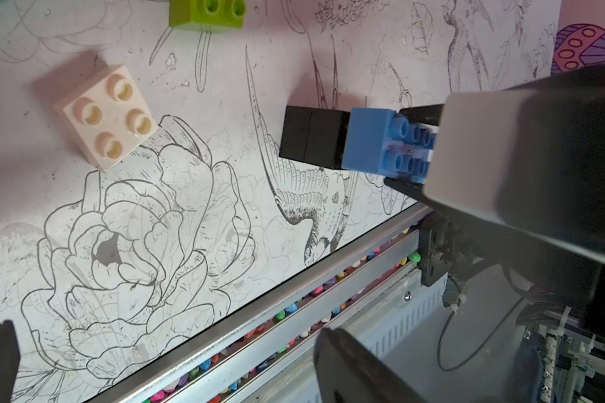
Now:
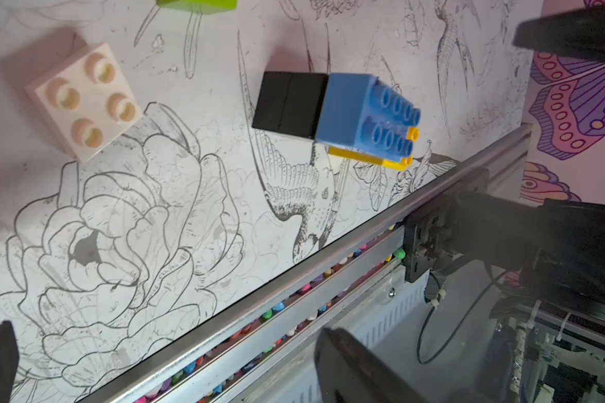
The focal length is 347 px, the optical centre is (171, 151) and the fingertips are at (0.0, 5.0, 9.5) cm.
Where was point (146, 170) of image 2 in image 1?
[161, 177]
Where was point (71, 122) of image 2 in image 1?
[94, 136]
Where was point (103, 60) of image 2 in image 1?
[122, 81]
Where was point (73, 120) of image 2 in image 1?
[96, 134]
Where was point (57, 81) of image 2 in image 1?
[82, 100]
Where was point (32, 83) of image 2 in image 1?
[59, 102]
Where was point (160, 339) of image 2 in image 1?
[176, 336]
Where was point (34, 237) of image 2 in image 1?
[61, 239]
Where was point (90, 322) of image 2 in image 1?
[111, 318]
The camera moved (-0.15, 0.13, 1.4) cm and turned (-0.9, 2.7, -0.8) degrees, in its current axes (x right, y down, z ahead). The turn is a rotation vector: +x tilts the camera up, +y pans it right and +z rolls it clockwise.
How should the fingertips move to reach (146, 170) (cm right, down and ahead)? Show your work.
Match in image 1: (161, 177)
Lens distortion: small
Corrected for the turn = (161, 177) rotated by (0.9, -2.7, 0.8) degrees = (144, 171)
Disparity in x = 144 − 146 = -2 px, too small to triangulate
Depth ≈ 16.9 cm
Right of the camera = (x − centre x) × depth ÷ focal length = (146 − 171) × 16.9 ÷ 347 = -1.2 cm
Down from the camera = (y − centre y) × depth ÷ focal length = (170 − 151) × 16.9 ÷ 347 = 0.9 cm
Offset = (right, down, depth) − fingertips = (-1.2, 0.9, 16.9) − (0.0, 5.0, 9.5) = (-1.2, -4.1, 7.4) cm
If I closed now, would that point be between the fingertips? no
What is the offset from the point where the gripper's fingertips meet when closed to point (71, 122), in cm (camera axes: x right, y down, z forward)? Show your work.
Match in image 1: (94, 136)
Lens distortion: small
Corrected for the turn = (94, 136) rotated by (0.9, -2.7, 0.8) degrees = (77, 129)
Disparity in y = 129 − 122 = 7 px, too small to triangulate
Depth ≈ 12.4 cm
Right of the camera = (x − centre x) × depth ÷ focal length = (71 − 171) × 12.4 ÷ 347 = -3.6 cm
Down from the camera = (y − centre y) × depth ÷ focal length = (122 − 151) × 12.4 ÷ 347 = -1.0 cm
Offset = (right, down, depth) − fingertips = (-3.6, -1.0, 12.4) − (0.0, 5.0, 9.5) = (-3.6, -6.0, 2.9) cm
If I closed now, would that point be between the fingertips? no
